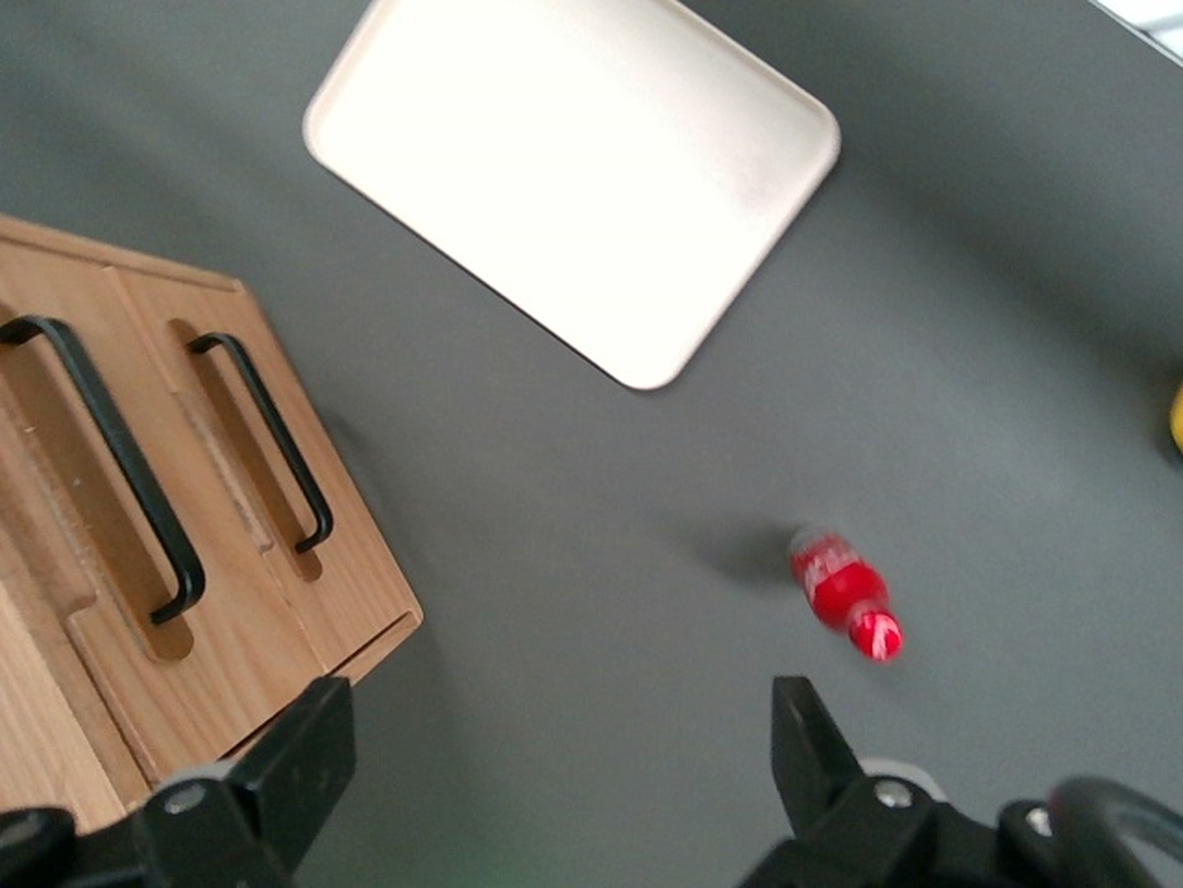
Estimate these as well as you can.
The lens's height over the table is 60.2 centimetres.
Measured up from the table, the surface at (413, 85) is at 0.0 centimetres.
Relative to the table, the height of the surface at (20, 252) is 22.8 centimetres.
